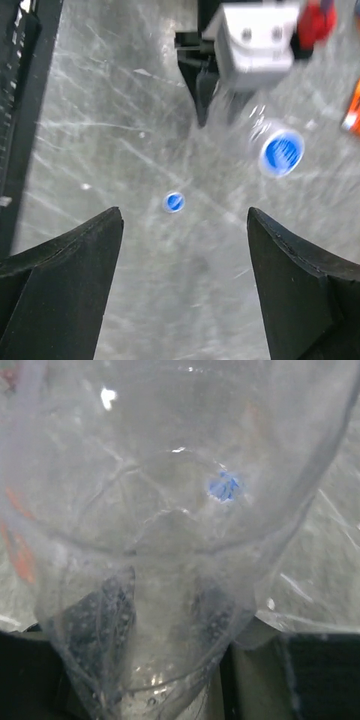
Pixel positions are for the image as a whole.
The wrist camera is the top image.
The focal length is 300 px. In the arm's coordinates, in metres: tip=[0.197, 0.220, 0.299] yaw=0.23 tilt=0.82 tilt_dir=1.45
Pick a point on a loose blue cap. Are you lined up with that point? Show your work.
Loose blue cap: at (174, 201)
Going straight down, the gripper lands at: (122, 167)
Error right in the image ~ 0.074 m
Error up in the image ~ -0.053 m
Image right, in the arm's axes = (cos(yaw), sin(yaw)) = (cos(0.23), sin(0.23)) = (0.974, 0.228)
Image up, in the arm's axes = (-sin(yaw), cos(yaw)) = (-0.228, 0.974)
Move = error right * image right + error up * image up = 0.074 * (0.974, 0.228) + (-0.053) * (-0.228, 0.974) = (0.084, -0.035) m
Goal = tip + move = (0.197, 0.220) + (0.084, -0.035) = (0.281, 0.185) m
Distance to move = sqrt(0.084**2 + (-0.035)**2) = 0.091 m
Lined up (within 0.02 m)? 0.091 >= 0.02, so no
